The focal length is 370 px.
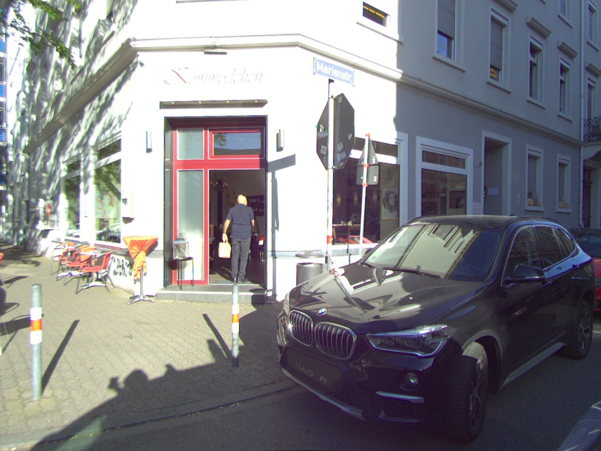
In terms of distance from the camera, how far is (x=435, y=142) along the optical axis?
30.0 feet

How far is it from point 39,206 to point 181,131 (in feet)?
28.1

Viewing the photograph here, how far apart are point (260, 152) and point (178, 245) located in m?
2.33

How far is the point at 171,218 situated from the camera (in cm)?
716

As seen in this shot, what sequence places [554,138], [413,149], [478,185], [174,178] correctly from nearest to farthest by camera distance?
[174,178]
[413,149]
[478,185]
[554,138]

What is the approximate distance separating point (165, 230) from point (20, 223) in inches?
700

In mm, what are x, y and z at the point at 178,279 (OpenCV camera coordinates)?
(-2336, 998, 7198)

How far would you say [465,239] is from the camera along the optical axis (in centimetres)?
556

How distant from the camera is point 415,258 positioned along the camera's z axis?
4722 mm

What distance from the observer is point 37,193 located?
15.8 metres

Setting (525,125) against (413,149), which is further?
(525,125)

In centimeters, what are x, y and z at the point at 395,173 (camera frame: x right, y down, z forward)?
(223, -117, 871)

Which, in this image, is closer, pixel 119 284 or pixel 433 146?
pixel 119 284

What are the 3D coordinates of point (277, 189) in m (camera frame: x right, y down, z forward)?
(-0.41, -0.63, 6.77)

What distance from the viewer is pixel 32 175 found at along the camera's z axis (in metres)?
16.8

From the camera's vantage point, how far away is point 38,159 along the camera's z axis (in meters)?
15.5

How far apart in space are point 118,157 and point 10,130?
21.6 meters

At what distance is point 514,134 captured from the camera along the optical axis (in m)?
11.6

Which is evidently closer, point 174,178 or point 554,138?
point 174,178

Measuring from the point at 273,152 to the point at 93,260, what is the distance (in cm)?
481

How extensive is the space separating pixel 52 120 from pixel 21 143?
31.2 feet

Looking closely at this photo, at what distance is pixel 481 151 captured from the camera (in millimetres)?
12291

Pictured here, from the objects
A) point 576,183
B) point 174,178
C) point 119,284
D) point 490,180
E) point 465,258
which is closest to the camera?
point 465,258
